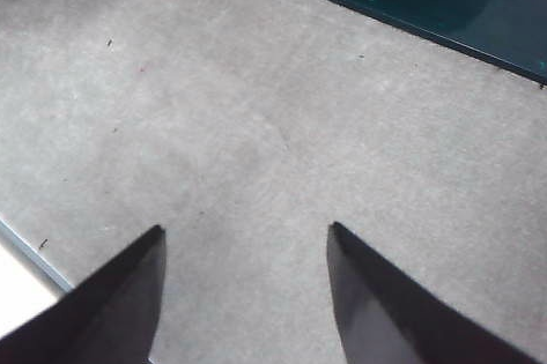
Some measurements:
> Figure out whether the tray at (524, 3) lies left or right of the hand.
Right.
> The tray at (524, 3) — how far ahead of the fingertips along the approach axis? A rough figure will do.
Around 21 cm.
